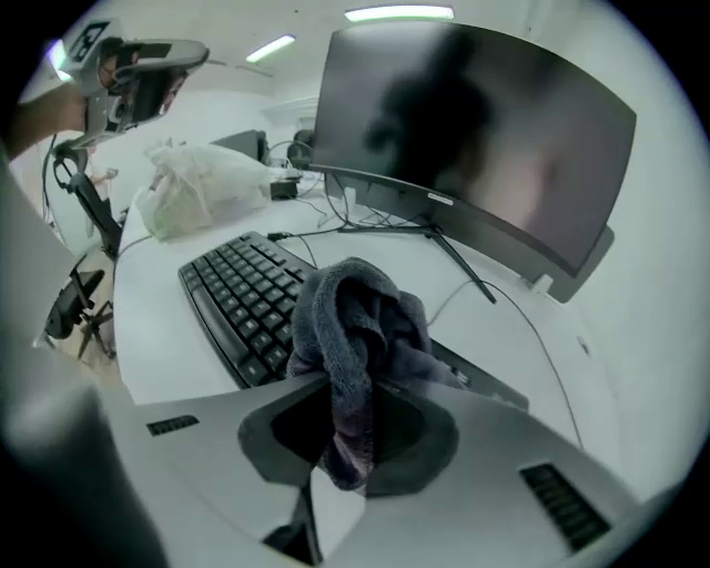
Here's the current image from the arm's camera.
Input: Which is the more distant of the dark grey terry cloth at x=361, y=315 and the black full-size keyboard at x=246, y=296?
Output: The black full-size keyboard is more distant.
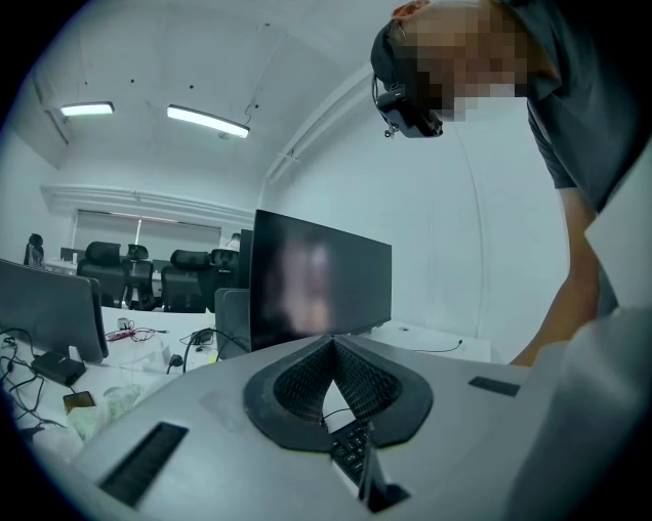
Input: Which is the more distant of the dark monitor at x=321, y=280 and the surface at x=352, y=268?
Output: The surface at x=352, y=268 is more distant.
